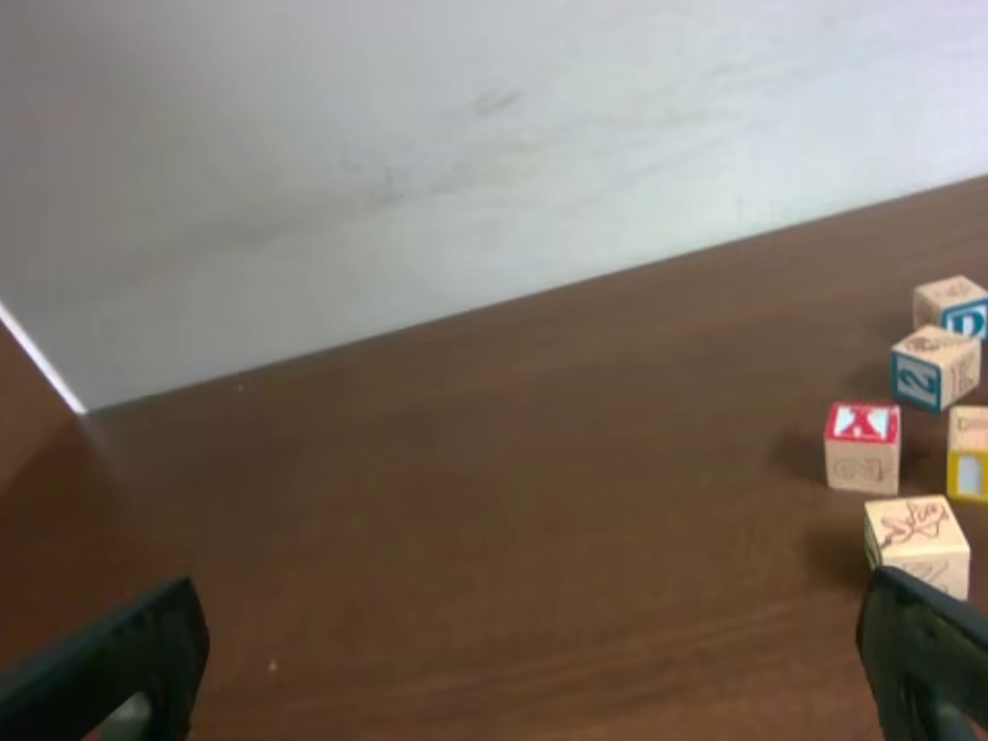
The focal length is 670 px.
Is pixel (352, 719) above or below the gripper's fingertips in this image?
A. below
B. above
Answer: A
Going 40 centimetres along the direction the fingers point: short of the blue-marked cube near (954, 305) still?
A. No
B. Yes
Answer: A
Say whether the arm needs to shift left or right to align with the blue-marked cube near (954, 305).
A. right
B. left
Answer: A
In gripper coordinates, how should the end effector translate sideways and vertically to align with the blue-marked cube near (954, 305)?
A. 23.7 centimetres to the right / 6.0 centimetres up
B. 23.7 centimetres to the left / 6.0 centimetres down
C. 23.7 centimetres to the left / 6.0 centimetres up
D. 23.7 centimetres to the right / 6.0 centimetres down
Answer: D
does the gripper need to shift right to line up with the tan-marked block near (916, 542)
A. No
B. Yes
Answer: B
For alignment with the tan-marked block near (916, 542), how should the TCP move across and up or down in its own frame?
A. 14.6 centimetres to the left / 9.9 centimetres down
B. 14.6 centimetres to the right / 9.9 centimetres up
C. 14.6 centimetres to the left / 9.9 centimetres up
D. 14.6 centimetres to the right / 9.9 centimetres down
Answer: D
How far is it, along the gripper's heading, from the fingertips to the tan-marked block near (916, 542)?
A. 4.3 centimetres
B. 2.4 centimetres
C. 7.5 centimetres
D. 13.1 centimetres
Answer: D
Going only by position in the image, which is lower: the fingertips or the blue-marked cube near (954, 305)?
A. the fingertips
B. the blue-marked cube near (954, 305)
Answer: A
